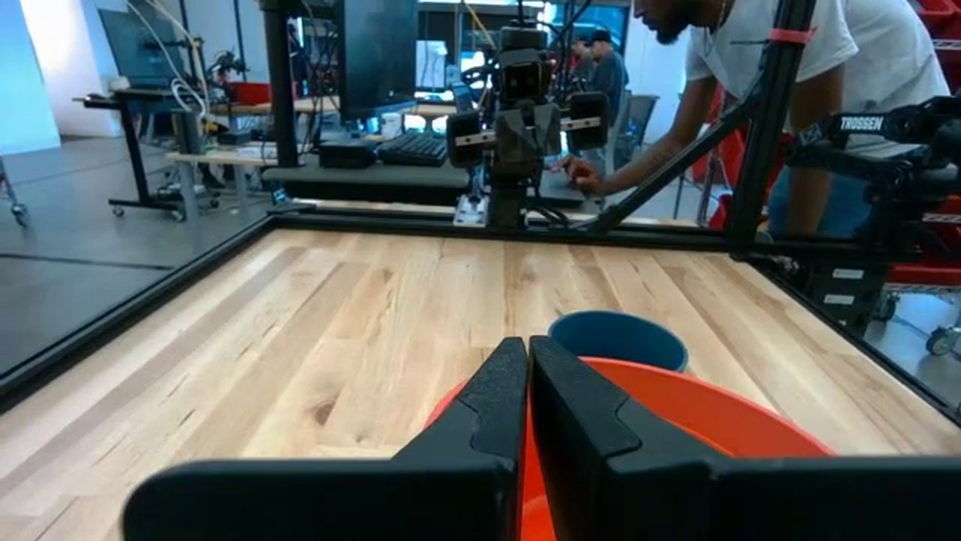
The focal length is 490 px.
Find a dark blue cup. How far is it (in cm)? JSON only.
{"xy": [598, 332], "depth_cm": 31.6}
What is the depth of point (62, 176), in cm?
472.8
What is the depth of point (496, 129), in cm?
56.0
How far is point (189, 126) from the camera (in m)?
2.75
